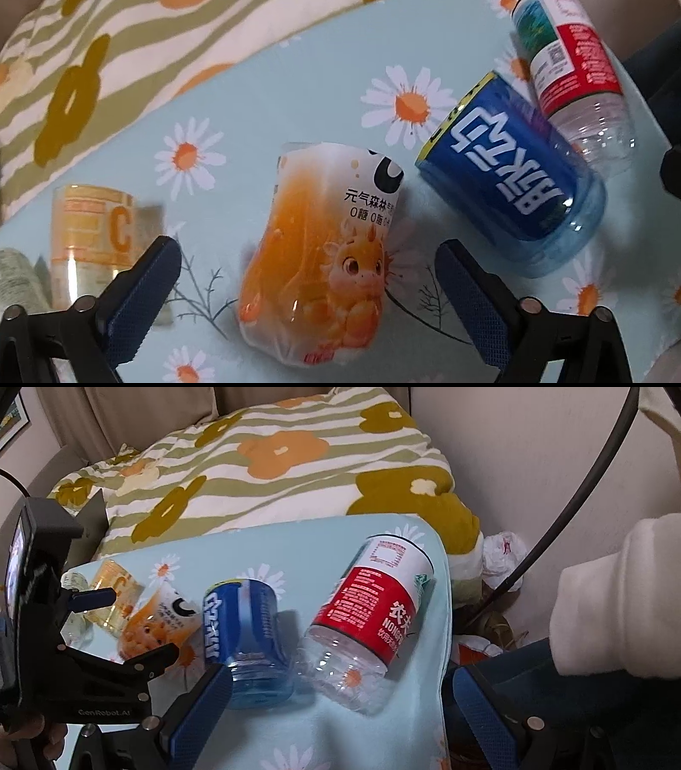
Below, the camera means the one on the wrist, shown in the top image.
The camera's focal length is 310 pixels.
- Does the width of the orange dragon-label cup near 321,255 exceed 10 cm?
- Nope.
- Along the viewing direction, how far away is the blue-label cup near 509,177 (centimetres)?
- Approx. 10.3 cm.
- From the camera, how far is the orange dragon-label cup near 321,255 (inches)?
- Approx. 4.1 in.
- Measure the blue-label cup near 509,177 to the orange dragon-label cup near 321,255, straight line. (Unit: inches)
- Approx. 3.2 in.
